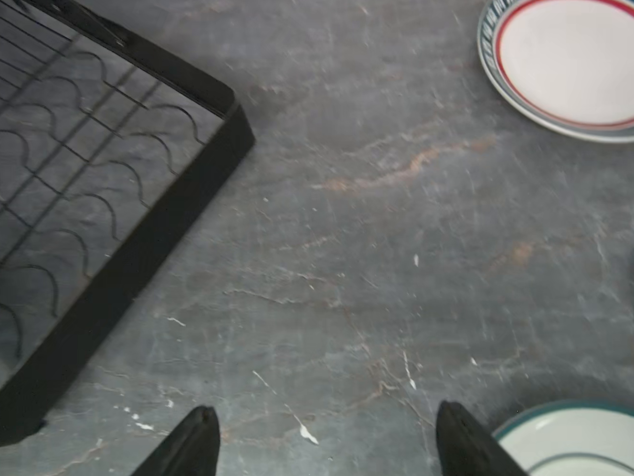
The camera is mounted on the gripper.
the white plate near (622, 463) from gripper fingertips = 24 cm
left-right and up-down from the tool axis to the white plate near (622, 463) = right 19 cm and down 13 cm
